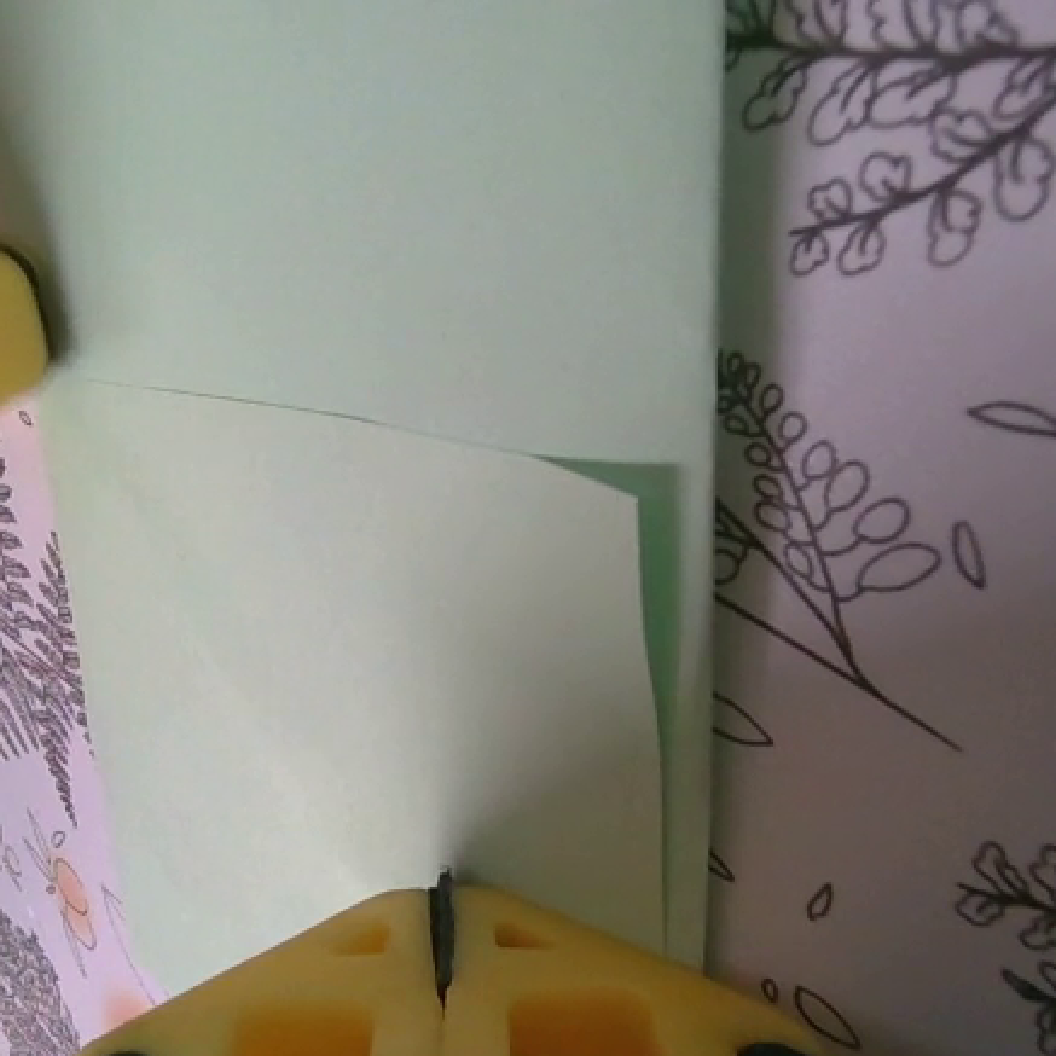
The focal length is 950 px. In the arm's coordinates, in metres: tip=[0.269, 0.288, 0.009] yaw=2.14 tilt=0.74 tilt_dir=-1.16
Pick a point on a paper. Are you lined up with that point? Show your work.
Paper: at (363, 658)
Where the gripper would land if lowered vertically: (458, 927)
Gap right in the picture ≈ -0.011 m
Gap up in the picture ≈ 0.027 m
Picture right, in the arm's axes = (cos(yaw), sin(yaw)) = (cos(2.14), sin(2.14)) = (-0.539, 0.842)
Picture up, in the arm's axes = (-sin(yaw), cos(yaw)) = (-0.842, -0.539)
Move = gap right × picture right + gap up × picture up = -0.011 × (-0.539, 0.842) + 0.027 × (-0.842, -0.539) = (-0.017, -0.024) m
New position = tip + move = (0.269, 0.288) + (-0.017, -0.024) = (0.252, 0.264) m
Distance to move = √((-0.017)² + (-0.024)²) = 0.029 m
Lined up (within 0.02 m)? 0.029 ≥ 0.02, so no
